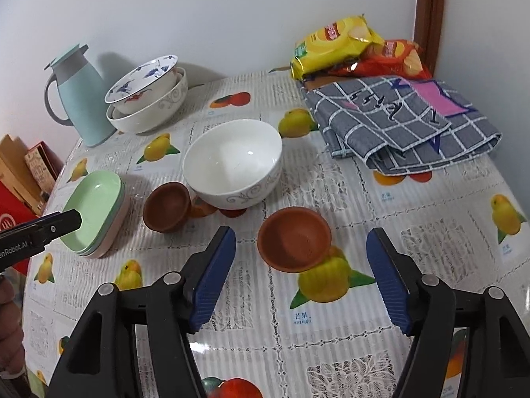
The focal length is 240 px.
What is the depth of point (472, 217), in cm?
23.8
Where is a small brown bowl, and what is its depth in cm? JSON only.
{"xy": [295, 237], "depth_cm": 24.6}
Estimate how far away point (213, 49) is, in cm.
48.2
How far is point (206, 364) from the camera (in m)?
0.16
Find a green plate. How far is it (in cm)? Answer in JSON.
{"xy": [94, 198], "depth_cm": 29.2}
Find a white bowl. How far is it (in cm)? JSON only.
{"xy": [232, 165], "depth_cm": 32.1}
